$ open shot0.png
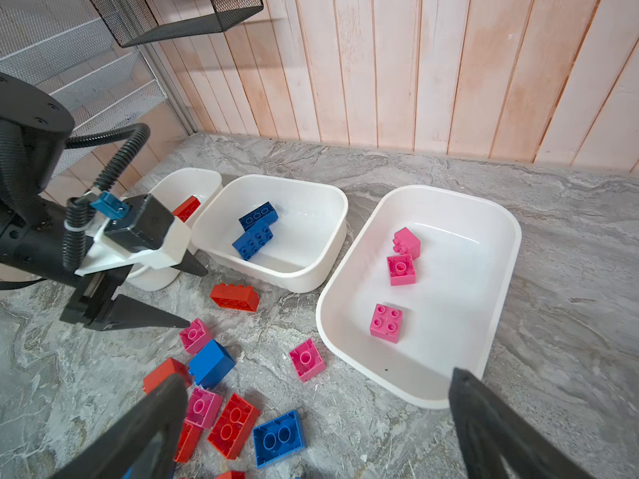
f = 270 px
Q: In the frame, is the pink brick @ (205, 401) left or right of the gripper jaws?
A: left
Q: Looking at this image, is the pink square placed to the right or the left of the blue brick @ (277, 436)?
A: right
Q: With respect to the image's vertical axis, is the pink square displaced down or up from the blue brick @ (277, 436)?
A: up
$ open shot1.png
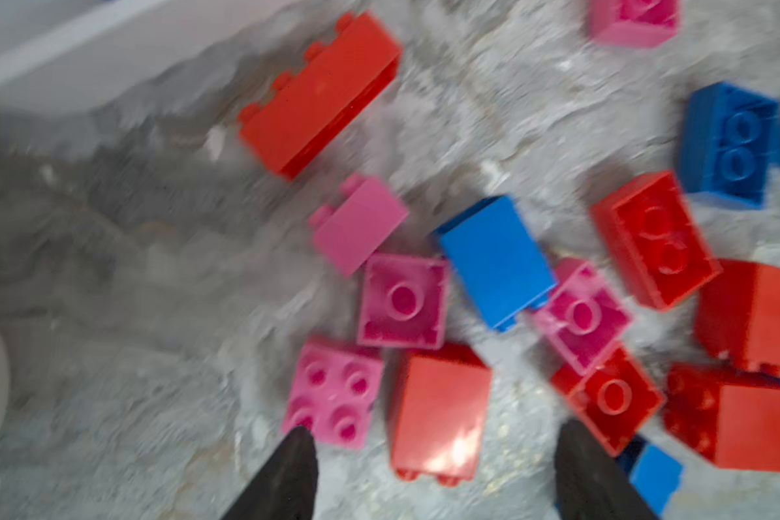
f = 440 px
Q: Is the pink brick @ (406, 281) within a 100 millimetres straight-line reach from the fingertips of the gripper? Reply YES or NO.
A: YES
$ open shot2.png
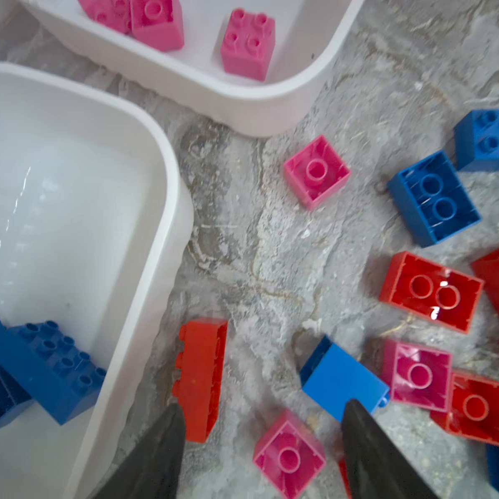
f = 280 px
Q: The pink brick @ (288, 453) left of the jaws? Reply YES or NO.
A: NO
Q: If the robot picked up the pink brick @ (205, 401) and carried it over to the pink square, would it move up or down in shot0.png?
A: up
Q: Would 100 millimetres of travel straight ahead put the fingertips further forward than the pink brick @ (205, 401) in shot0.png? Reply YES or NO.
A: NO
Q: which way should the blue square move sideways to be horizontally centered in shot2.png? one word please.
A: left
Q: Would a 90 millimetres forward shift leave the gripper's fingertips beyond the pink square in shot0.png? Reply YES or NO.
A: NO
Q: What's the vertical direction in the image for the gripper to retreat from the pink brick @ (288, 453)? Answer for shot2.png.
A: up
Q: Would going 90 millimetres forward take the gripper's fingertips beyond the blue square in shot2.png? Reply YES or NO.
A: YES
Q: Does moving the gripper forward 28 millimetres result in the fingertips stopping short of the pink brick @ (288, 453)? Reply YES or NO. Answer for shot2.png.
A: YES
